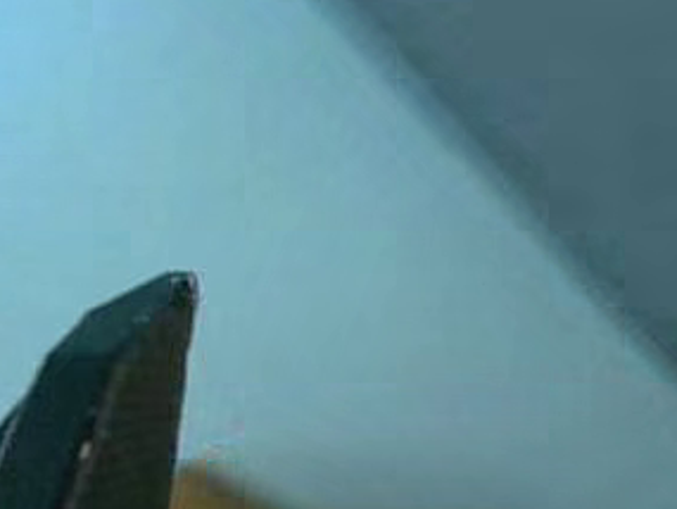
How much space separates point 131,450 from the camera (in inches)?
3.46

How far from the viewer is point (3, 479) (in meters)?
0.078

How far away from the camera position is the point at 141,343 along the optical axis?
93 mm

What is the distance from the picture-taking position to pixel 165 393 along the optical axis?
3.92 inches

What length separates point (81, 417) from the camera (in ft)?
0.269
